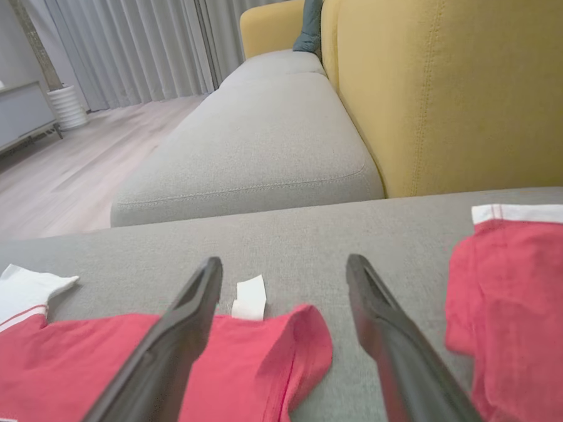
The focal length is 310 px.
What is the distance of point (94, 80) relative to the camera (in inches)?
143.74

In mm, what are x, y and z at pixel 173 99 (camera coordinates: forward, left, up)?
(3589, 1213, 1246)

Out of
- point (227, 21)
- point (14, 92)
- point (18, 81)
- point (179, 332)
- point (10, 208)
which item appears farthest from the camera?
point (227, 21)

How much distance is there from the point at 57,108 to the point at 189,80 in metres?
1.359

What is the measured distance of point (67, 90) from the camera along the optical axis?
3.007m

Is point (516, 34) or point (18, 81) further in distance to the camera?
point (18, 81)

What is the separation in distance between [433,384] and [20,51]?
13.085ft

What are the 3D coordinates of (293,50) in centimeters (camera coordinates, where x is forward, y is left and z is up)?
(229.1, -8.4, 113.2)

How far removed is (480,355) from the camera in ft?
0.507

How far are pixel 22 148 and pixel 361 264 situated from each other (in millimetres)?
3605

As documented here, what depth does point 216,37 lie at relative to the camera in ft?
11.198

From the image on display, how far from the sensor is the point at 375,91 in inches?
26.16

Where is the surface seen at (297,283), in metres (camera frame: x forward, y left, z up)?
(0.275, -0.014, -0.066)

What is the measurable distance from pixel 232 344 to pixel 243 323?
0.74 inches

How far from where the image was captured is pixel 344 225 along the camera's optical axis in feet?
1.168

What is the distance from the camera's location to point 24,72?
2.867 m

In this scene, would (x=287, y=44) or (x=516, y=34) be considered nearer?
(x=516, y=34)

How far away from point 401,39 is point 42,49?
12.295 feet

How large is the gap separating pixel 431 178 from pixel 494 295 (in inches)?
14.47

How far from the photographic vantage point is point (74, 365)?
23.1cm

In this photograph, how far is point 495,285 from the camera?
0.176 metres

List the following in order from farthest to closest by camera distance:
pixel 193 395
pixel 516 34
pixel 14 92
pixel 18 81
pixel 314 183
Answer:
pixel 18 81 → pixel 14 92 → pixel 314 183 → pixel 516 34 → pixel 193 395

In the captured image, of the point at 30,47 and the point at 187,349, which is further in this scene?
the point at 30,47
